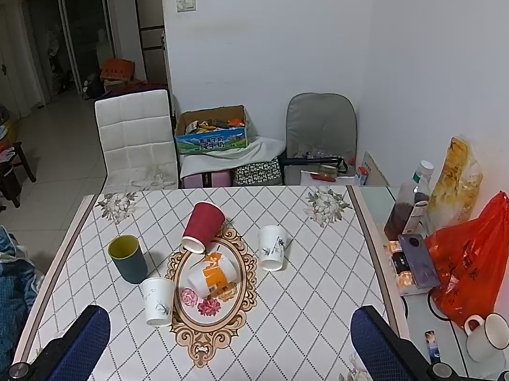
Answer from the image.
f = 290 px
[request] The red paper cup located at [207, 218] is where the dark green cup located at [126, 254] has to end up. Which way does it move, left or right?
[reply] right
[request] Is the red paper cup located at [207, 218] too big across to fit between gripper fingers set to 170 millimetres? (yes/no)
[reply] no
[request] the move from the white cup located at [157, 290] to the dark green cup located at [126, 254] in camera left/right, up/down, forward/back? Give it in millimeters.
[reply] left: 89 millimetres, up: 67 millimetres, forward: 64 millimetres
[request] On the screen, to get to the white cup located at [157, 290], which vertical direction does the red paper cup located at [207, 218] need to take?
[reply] down
